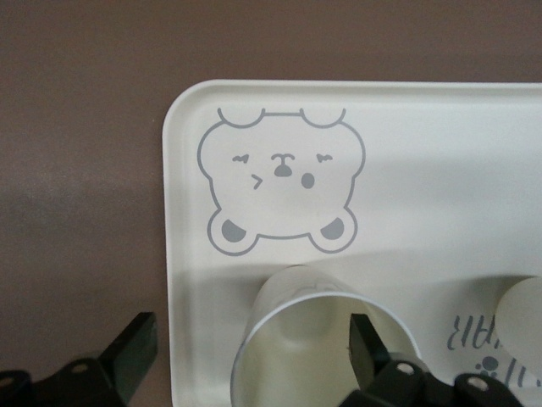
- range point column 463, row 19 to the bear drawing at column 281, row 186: 0.157 m
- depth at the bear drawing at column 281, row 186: 0.205 m
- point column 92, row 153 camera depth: 0.199 m
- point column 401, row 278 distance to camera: 0.213 m
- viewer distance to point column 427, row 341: 0.217 m
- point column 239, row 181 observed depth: 0.203 m
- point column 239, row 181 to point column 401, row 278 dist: 0.122 m
